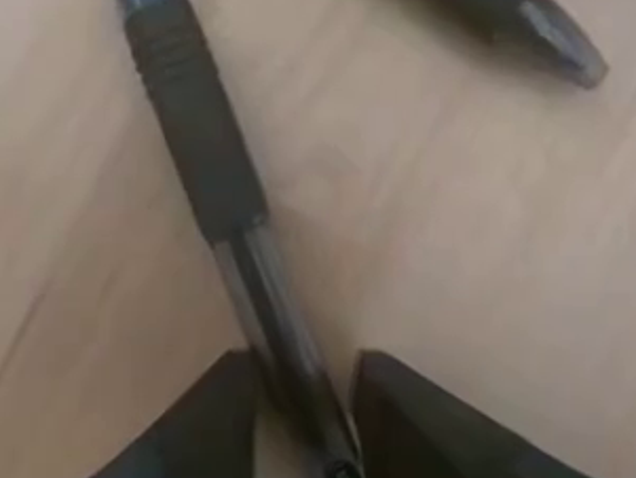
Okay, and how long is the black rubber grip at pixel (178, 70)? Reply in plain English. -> Measured along its longest side, the black rubber grip at pixel (178, 70) is about 0.032m.
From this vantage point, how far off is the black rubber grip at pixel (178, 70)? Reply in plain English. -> From where the picture was taken, the black rubber grip at pixel (178, 70) is about 0.091m away.
